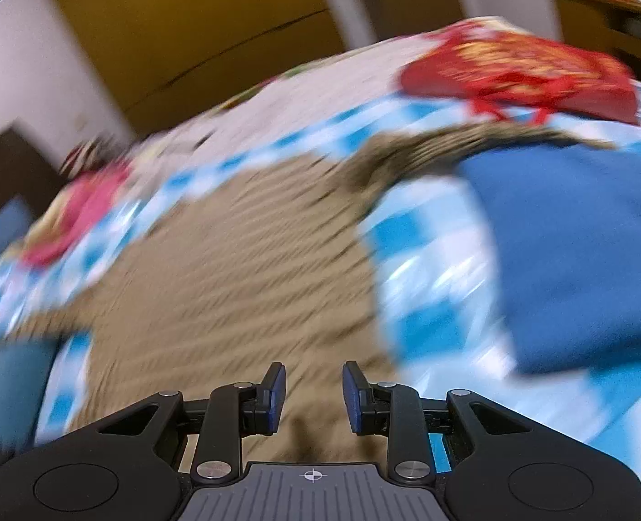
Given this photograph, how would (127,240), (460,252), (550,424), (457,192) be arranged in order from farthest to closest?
(127,240)
(457,192)
(460,252)
(550,424)

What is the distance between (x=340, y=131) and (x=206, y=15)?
1.984 meters

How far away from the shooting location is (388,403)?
8.9cm

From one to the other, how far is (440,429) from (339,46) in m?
2.370

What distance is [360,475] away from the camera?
0.053 m

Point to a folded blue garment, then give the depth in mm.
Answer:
(587, 256), 158 mm

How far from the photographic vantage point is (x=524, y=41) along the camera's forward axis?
1.505 ft

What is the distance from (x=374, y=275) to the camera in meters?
0.267

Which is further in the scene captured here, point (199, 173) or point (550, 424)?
point (199, 173)

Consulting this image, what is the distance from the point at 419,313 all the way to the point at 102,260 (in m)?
0.567

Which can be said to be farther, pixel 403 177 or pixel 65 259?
pixel 65 259

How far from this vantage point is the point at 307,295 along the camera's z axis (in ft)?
0.901

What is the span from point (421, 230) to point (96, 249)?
61.0cm

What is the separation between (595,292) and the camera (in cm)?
14.4

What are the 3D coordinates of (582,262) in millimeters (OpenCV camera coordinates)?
(158, -2, 158)

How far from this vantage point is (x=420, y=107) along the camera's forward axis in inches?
16.89

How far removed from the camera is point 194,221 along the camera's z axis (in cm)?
46.1

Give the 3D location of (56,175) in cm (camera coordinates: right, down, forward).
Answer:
(-123.8, -43.2, 119.7)
